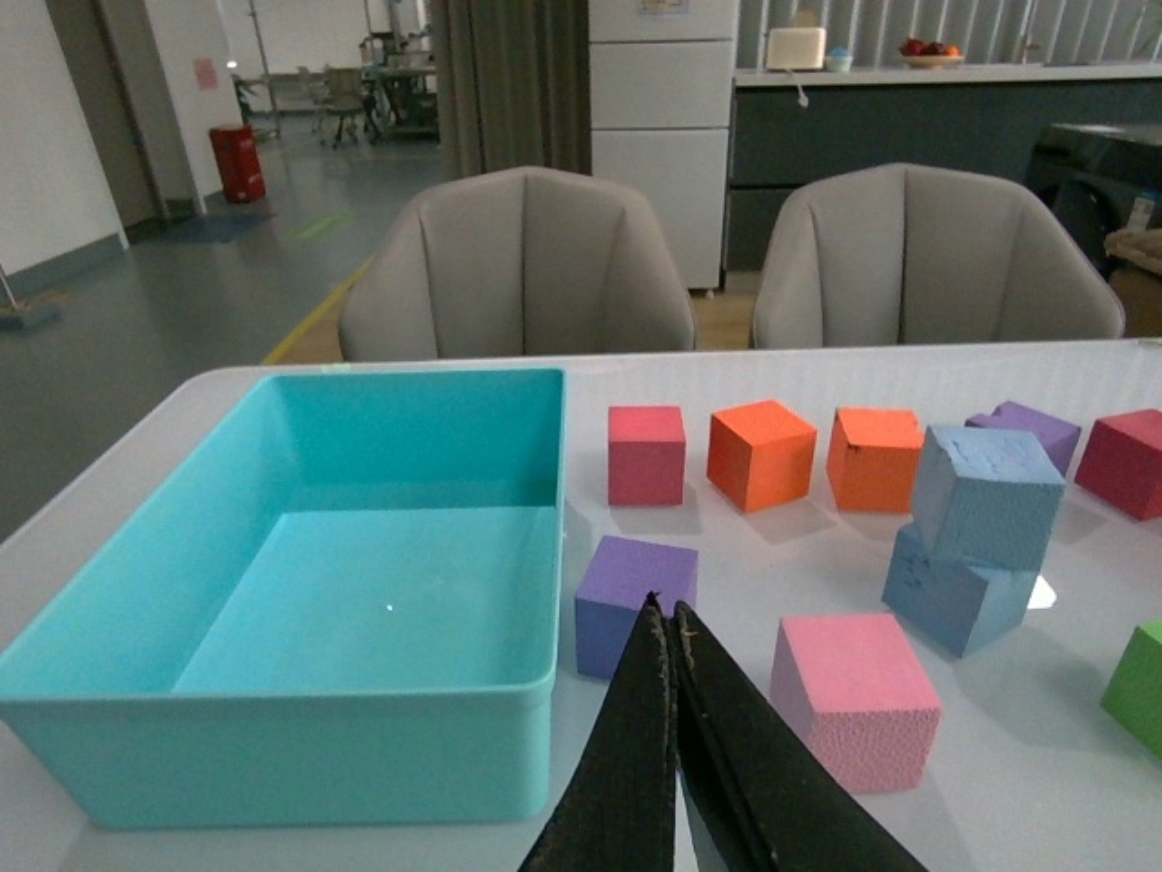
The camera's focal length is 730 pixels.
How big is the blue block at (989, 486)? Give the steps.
Actual size ~ 7.7 cm
Endpoints: (977, 562), (999, 431)
Size in the image = sqrt((999 - 977)**2 + (562 - 431)**2) = 133 px
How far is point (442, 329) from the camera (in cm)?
106.2
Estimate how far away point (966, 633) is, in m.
0.416
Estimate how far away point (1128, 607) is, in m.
0.463
